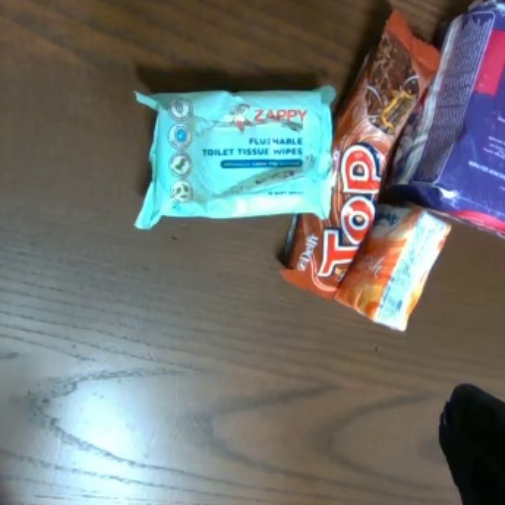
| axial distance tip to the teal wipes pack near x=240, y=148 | 200 millimetres. |
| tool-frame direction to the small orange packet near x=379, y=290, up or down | Down. |
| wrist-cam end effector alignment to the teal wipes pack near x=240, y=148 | Right 16 millimetres and up 0 millimetres. |
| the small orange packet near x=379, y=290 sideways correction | Right 101 millimetres. |
